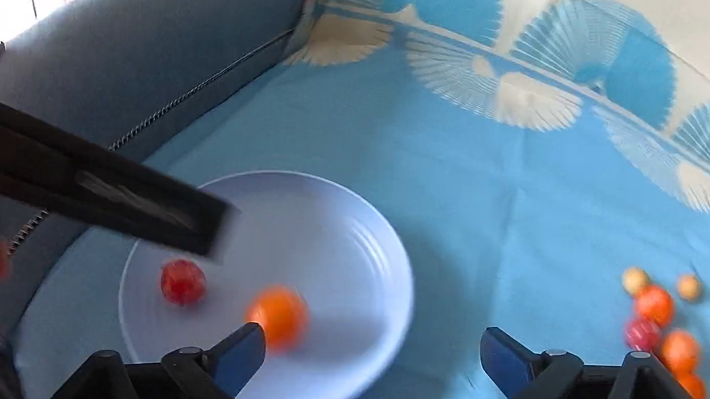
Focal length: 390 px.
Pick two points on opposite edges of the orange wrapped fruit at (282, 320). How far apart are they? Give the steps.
Physical span ≈ 4.0 cm
Endpoints: (260, 292), (299, 343)
Span in the image = √((299 - 260)² + (343 - 292)²) = 64 px
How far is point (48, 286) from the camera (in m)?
0.213
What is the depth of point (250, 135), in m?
0.360
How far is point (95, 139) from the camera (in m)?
0.258
